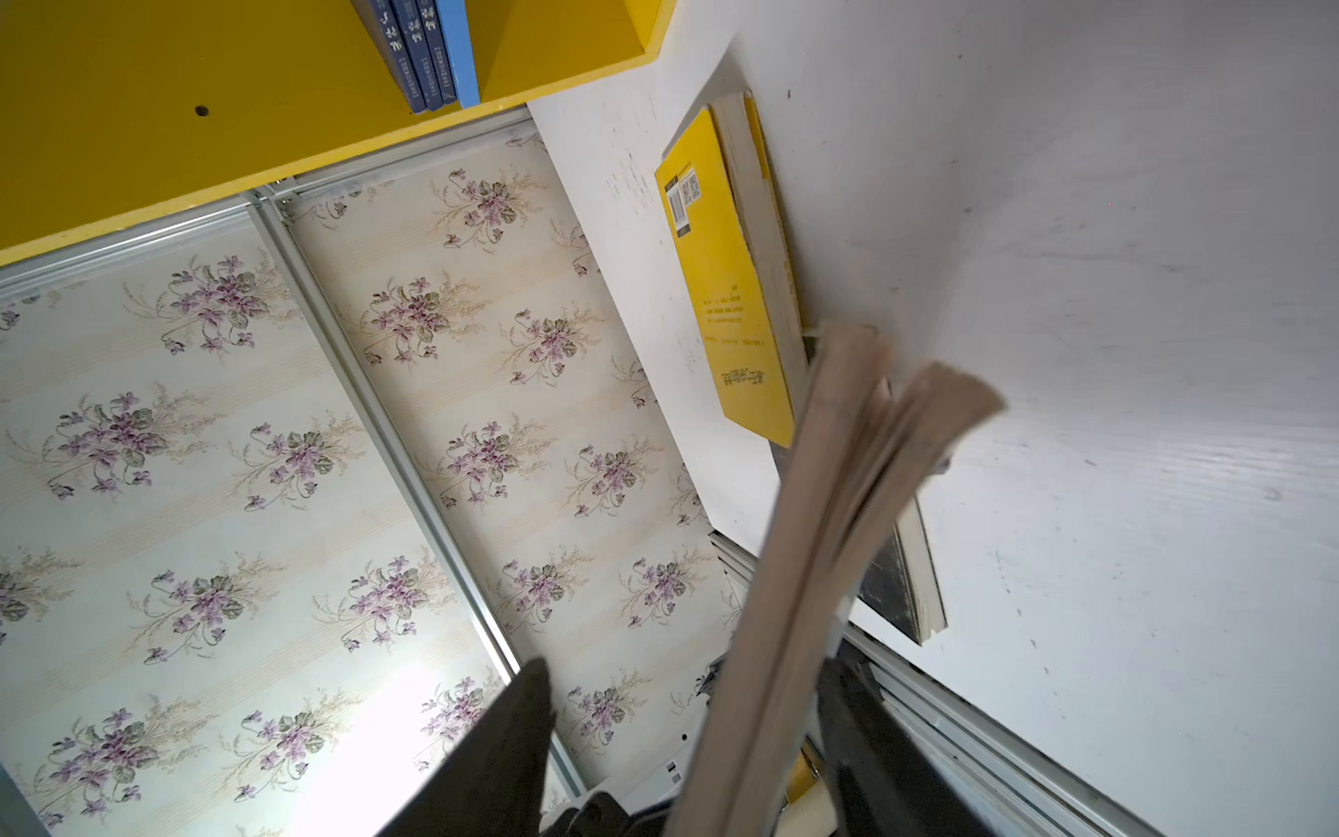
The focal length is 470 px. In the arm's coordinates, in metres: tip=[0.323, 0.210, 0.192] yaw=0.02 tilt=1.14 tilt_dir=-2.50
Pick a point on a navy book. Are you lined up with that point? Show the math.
Navy book: at (388, 30)
Spot straight below the gripper: (1194, 317)
Offset right in the picture ≈ -0.290 m
Offset up in the picture ≈ 0.005 m
Picture right, in the arm's axes = (cos(yaw), sin(yaw)) = (cos(0.02), sin(0.02)) = (1.000, 0.020)
Picture up, in the arm's axes = (-sin(yaw), cos(yaw)) = (-0.020, 1.000)
Move = offset right × picture right + offset up × picture up = -0.290 × (1.000, 0.020) + 0.005 × (-0.020, 1.000) = (-0.290, -0.001) m
New position = tip + move = (0.323, 0.210) + (-0.290, -0.001) = (0.033, 0.209) m
Distance to move = √((-0.290)² + (-0.001)²) = 0.290 m
Lined up (within 0.02 m)? 0.290 ≥ 0.02, so no
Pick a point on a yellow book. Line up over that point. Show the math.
Yellow book: at (713, 178)
Spot straight below the gripper: (1194, 317)
Offset right in the picture ≈ -0.220 m
Offset up in the picture ≈ -0.075 m (measured in the arm's xy plane; from this camera angle, the point appears above the landing spot)
Picture right, in the arm's axes = (cos(yaw), sin(yaw)) = (cos(0.02), sin(0.02)) = (1.000, 0.020)
Picture up, in the arm's axes = (-sin(yaw), cos(yaw)) = (-0.020, 1.000)
Move = offset right × picture right + offset up × picture up = -0.220 × (1.000, 0.020) + (-0.075) × (-0.020, 1.000) = (-0.218, -0.079) m
New position = tip + move = (0.323, 0.210) + (-0.218, -0.079) = (0.105, 0.131) m
Distance to move = √((-0.218)² + (-0.079)²) = 0.232 m
Lined up before the move (within 0.02 m)? 0.232 ≥ 0.02, so no
